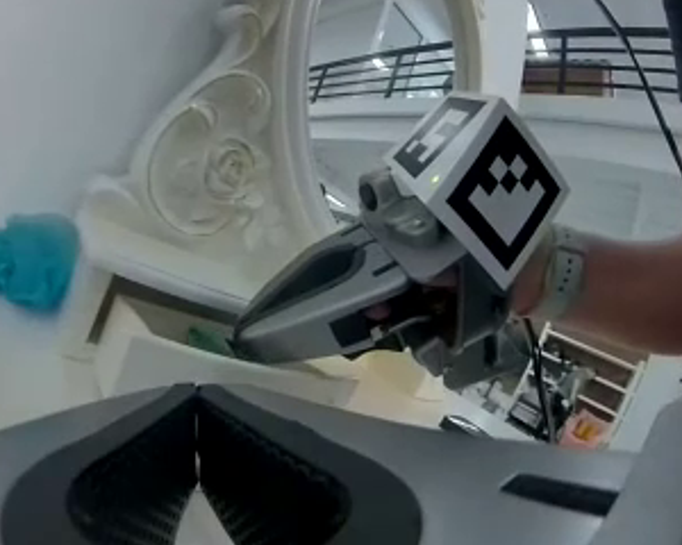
i need the depth for the spot at (298, 64)
(in centimeters) Number only.
Answer:
34.7
Say how far the spot at (142, 194) is from the spot at (135, 44). (in centimeters) Number only.
Answer:
16.1
I'd like the distance from the camera to the spot at (142, 194). (in centimeters) Number only.
Answer:
27.4
Am I right that the spot at (328, 398) is closer to the camera than the spot at (89, 250), or not? (yes/no)
Answer:
no
